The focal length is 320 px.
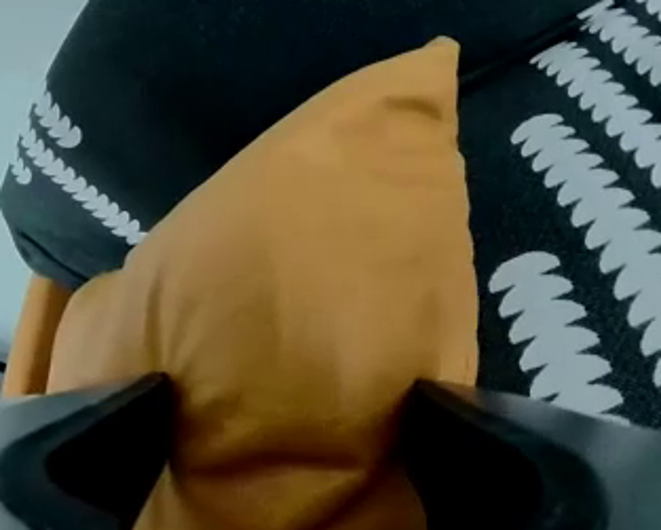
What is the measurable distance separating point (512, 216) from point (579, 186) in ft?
0.17

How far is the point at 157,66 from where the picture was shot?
23.1 cm

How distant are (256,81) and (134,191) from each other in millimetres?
210

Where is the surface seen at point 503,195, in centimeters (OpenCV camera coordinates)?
(12.6, -4.7, 21.4)

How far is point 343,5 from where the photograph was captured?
8.01 inches

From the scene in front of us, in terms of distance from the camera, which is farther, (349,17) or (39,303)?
(39,303)

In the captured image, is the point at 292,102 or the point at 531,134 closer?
the point at 531,134

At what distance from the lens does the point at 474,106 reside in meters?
0.26

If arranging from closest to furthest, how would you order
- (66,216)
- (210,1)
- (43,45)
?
1. (210,1)
2. (43,45)
3. (66,216)

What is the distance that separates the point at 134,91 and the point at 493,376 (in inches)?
14.81

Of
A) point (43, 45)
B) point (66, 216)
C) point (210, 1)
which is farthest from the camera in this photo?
point (66, 216)

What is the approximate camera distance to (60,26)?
0.698 ft

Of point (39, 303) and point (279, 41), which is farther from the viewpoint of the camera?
point (39, 303)

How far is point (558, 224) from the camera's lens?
0.601 feet

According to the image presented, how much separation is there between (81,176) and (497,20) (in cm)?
48.3

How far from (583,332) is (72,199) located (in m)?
0.53

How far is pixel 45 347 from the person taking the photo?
1.264ft

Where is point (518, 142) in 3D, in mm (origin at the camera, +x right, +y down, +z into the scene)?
(149, -91, 221)

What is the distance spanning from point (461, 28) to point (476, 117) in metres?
0.08

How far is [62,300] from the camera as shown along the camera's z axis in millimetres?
431

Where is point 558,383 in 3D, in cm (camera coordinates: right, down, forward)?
(12.3, 6.6, 15.3)

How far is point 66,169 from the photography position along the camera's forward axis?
1.010 feet

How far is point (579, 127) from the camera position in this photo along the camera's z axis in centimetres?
19.3
